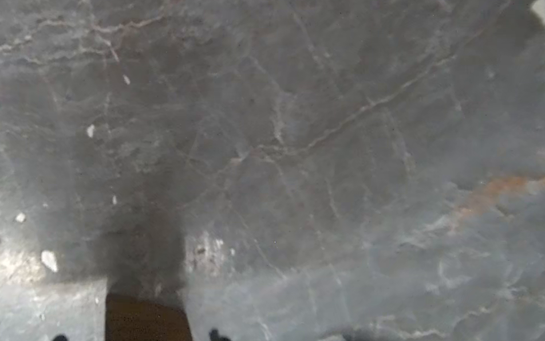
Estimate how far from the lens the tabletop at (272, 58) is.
approximately 0.107 meters

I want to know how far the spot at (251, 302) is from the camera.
approximately 0.129 meters

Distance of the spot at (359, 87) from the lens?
approximately 0.119 meters

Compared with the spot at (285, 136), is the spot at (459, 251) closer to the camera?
no

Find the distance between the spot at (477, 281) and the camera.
approximately 0.158 meters

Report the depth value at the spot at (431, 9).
approximately 0.120 meters

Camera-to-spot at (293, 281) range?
approximately 0.132 meters

